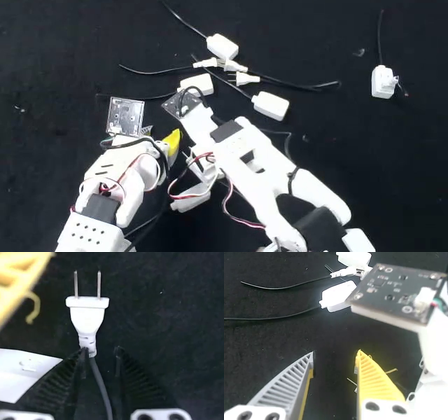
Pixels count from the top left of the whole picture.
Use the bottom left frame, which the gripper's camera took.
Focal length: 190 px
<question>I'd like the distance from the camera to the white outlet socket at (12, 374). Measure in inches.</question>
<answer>4.0 in from the camera.</answer>
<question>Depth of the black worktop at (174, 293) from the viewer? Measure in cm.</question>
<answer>Depth: 11.4 cm.</answer>
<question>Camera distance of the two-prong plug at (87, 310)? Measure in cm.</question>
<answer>Approximately 10.9 cm.</answer>
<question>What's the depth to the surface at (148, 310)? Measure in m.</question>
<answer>It's about 0.118 m away.</answer>
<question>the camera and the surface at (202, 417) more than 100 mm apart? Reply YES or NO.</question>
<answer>YES</answer>
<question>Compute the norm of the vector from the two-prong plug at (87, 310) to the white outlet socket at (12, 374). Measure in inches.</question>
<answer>Somewhere around 2.1 in.</answer>
